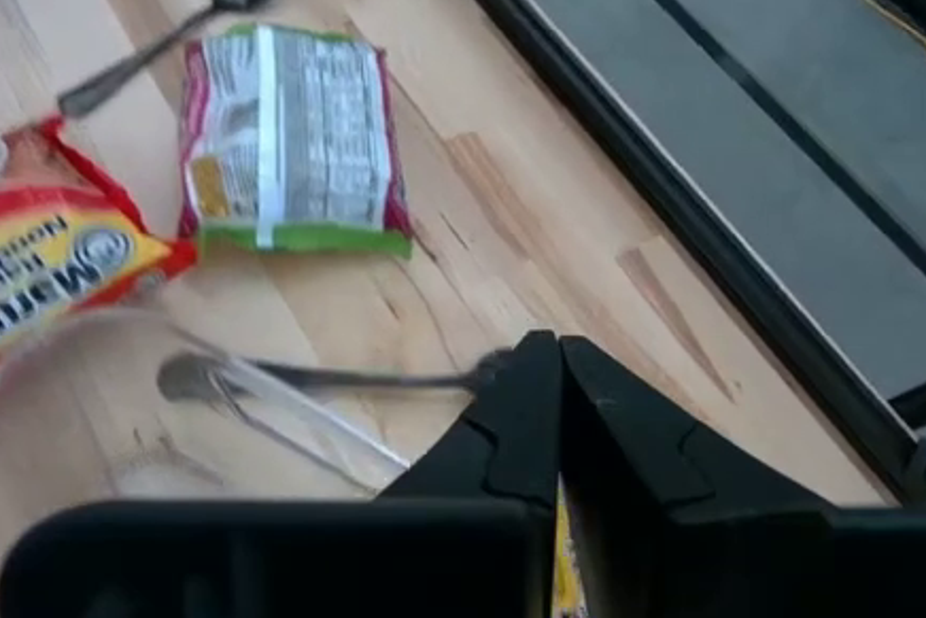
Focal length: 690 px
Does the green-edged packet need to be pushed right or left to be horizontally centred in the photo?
Right.
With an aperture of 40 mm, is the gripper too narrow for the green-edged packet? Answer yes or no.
Yes.
